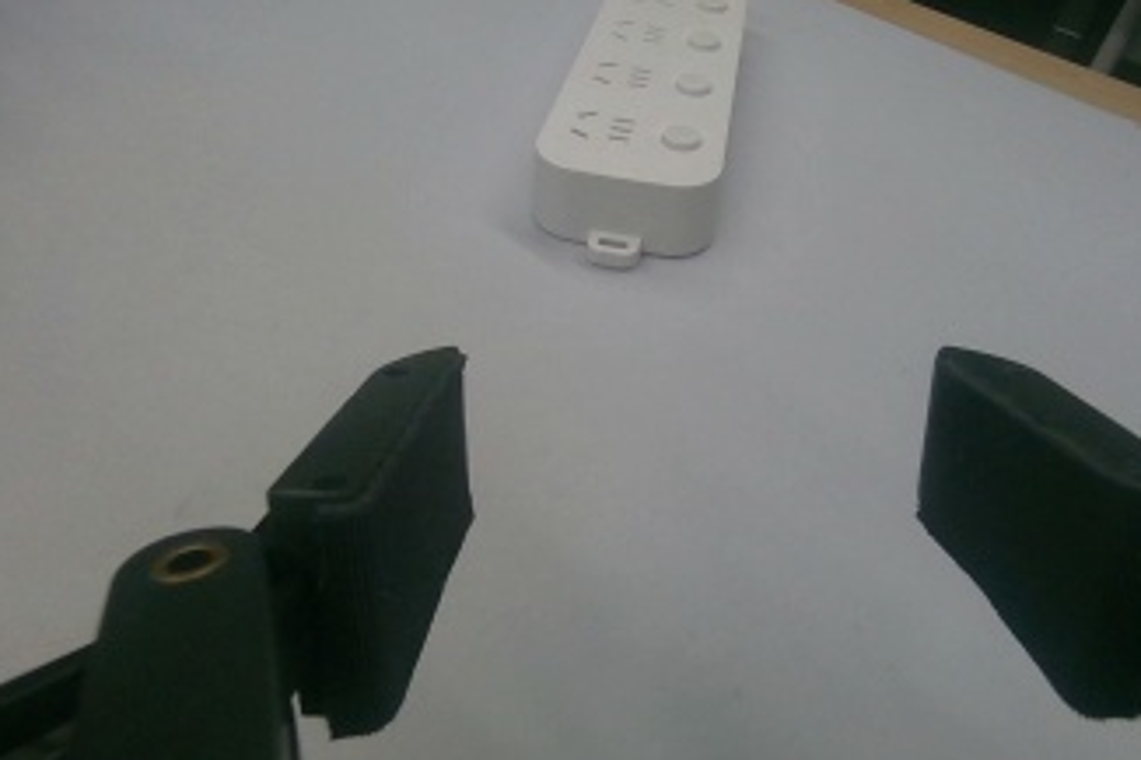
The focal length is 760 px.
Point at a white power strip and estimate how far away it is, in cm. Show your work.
Location: (631, 145)
Opposite edges: (553, 102), (726, 127)
Span in pixels = √((726 − 553)² + (127 − 102)²) = 175 px
Actual span ≈ 6.6 cm
Depth = focal length × actual span / span in pixels = 760 × 6.6 / 175 = 28.7 cm
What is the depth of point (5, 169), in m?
0.284
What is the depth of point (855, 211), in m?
0.311
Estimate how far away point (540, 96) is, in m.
0.356
